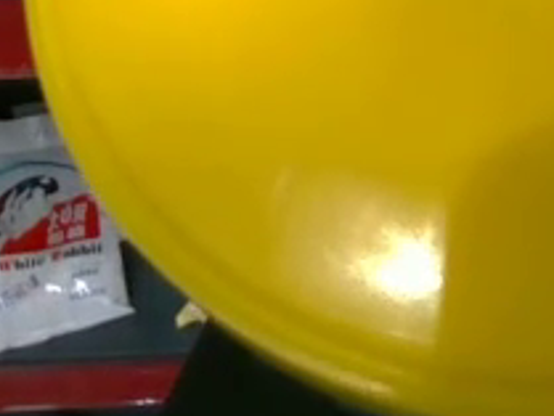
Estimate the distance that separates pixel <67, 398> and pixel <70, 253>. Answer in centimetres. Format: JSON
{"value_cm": 12.3}

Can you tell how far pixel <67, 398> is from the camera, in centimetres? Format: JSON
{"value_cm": 80.2}

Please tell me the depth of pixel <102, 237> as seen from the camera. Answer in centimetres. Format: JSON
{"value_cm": 80.2}

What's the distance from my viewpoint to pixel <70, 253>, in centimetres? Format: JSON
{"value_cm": 79.9}

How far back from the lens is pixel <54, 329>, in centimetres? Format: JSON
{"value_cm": 79.2}

